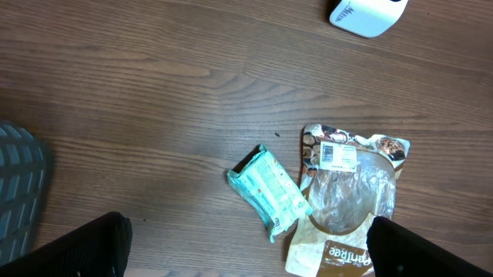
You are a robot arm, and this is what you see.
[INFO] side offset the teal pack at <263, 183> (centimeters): right 2.0
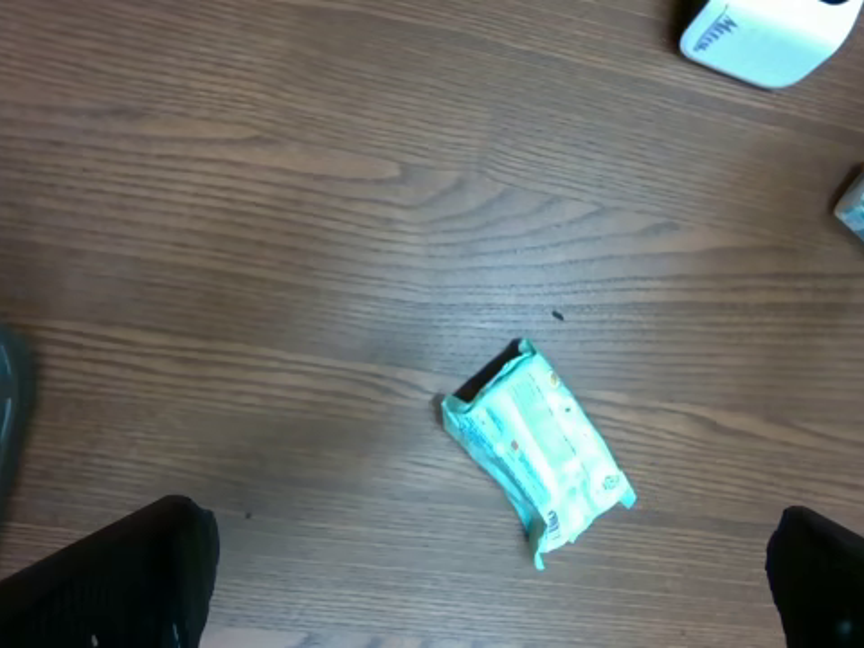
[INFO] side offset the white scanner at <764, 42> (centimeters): right 16.9
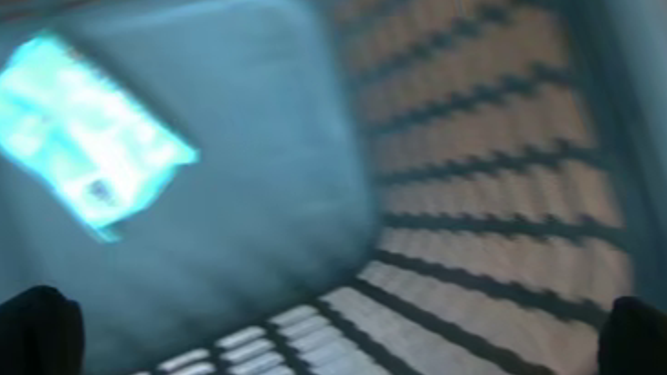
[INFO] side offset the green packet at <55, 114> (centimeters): left 16.6
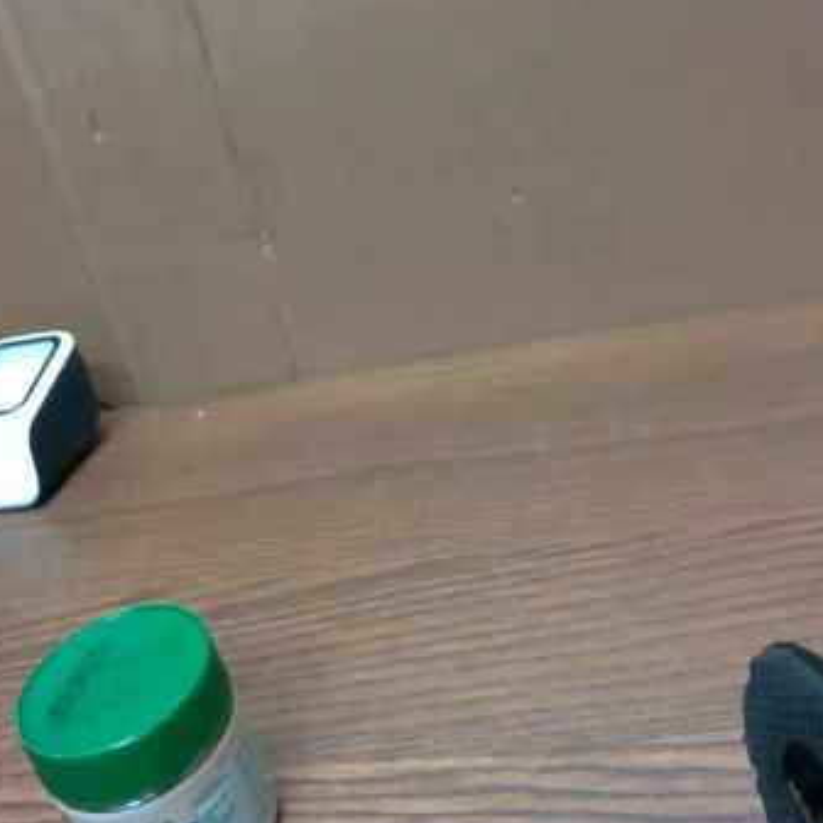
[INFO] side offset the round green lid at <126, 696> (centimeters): left 7.7
